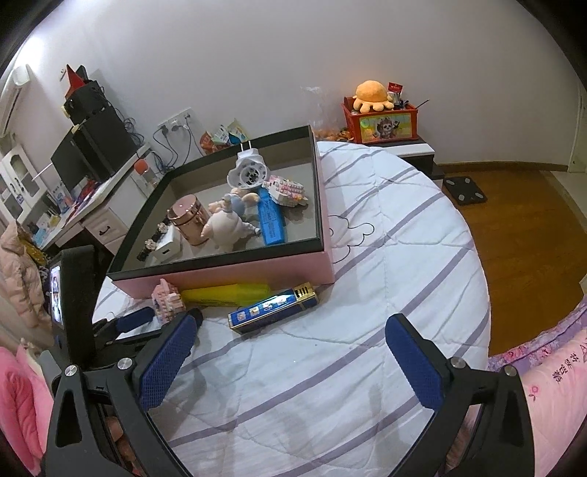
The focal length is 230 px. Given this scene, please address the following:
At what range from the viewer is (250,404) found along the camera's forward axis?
0.493 ft

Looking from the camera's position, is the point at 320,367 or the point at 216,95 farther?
the point at 216,95

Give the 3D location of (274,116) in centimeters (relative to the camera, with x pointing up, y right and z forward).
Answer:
(70.7, -7.7, 102.8)

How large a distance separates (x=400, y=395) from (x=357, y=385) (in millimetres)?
33

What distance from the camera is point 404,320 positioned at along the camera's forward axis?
0.310 feet

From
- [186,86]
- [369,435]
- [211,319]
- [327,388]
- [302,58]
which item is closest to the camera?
[369,435]

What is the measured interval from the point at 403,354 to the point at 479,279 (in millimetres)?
143

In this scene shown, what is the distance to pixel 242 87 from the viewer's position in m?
0.90

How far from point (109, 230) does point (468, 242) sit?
4.403 ft

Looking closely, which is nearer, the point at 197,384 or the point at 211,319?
the point at 197,384

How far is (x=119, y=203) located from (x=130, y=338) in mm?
1073

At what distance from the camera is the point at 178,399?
16.3 centimetres

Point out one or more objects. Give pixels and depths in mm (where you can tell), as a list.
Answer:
- box [228, 273]: 197 mm
- desk [92, 206]
- toy [167, 299]: 193 mm

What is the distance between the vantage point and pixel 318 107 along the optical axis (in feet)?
2.95

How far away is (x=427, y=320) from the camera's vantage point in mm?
151

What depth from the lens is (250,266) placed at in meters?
0.19

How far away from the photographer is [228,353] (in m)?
0.18

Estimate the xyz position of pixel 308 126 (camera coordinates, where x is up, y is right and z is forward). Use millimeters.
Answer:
(188, 29, 302)
